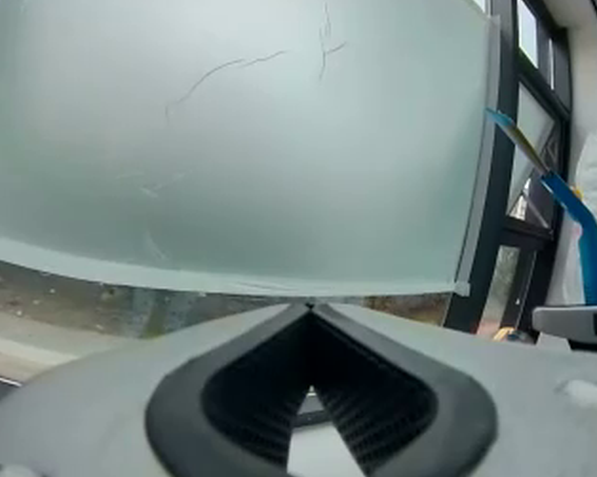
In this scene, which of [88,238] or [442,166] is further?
[442,166]

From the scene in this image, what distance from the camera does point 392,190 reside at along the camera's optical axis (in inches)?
32.97

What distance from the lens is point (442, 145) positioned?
904 mm

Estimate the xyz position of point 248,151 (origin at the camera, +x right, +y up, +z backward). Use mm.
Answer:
(-115, 193, -619)

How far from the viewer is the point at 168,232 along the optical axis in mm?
591

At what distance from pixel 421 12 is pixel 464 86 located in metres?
0.342

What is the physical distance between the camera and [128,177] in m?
0.527

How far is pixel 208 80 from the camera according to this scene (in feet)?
1.765

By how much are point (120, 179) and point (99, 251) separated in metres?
0.157

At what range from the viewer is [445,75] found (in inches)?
33.33

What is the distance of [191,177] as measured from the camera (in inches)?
22.89

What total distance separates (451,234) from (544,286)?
3.510ft

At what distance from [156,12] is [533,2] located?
2.116 metres

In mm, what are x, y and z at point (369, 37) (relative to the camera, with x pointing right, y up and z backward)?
(210, 571, -676)

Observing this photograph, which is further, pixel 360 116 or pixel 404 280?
pixel 404 280

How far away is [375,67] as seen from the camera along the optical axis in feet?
2.327

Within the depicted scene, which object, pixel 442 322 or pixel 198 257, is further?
pixel 442 322
